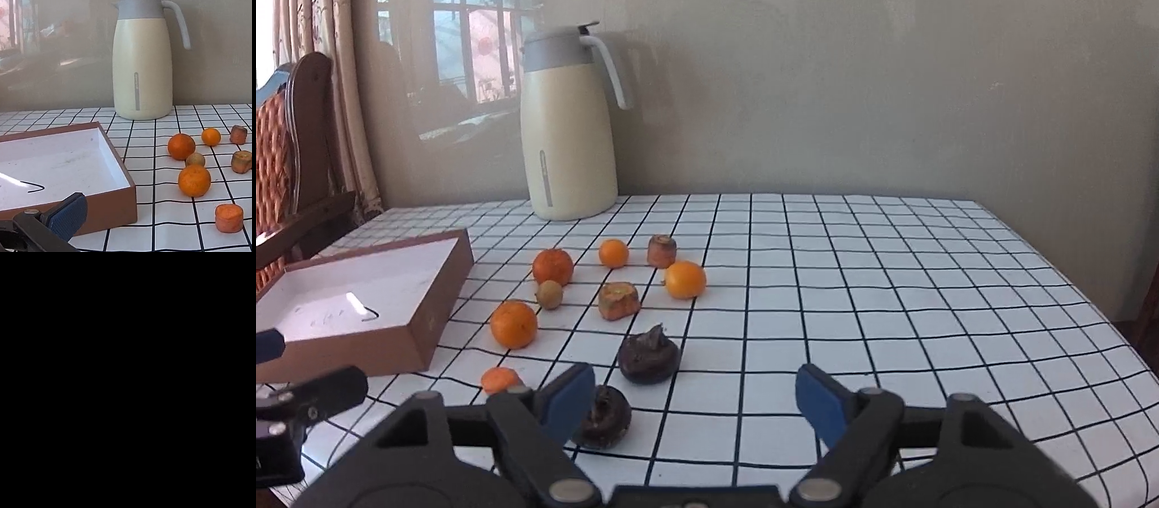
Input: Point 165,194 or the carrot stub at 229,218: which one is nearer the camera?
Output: carrot stub at 229,218
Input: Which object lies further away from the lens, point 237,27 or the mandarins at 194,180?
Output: point 237,27
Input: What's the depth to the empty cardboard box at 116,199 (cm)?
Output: 26.1
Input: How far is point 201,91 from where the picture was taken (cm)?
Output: 68.0
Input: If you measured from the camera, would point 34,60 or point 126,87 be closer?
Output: point 126,87
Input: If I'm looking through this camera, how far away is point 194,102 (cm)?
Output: 69.1
